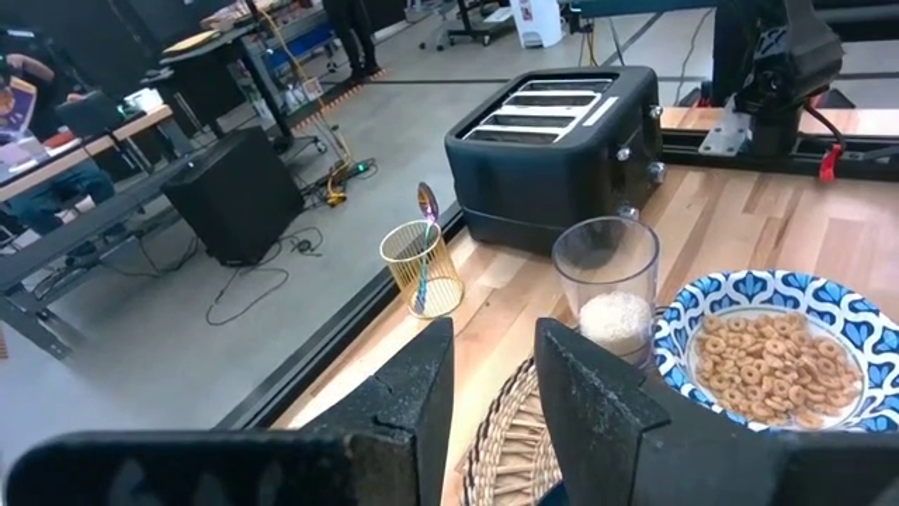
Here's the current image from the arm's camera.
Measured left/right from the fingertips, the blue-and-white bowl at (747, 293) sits 10.8 inches right.
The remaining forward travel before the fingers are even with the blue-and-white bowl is 12.0 inches.
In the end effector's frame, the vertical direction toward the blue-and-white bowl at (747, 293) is down.
